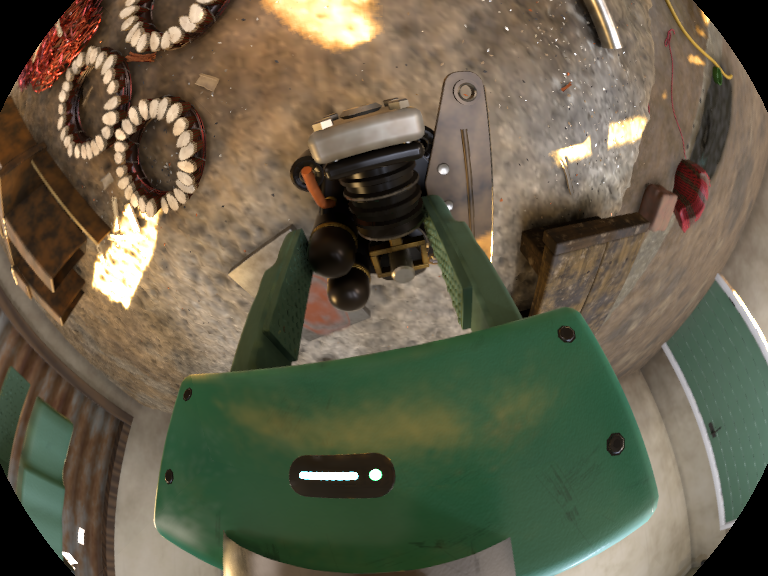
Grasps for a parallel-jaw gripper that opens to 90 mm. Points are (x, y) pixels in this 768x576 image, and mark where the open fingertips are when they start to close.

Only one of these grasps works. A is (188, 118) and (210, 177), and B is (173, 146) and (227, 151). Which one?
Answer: B

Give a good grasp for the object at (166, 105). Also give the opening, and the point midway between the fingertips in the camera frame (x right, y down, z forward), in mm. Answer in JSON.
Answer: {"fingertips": [[146, 92], [156, 131]], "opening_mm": 46, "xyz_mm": [-223, -169, 126]}

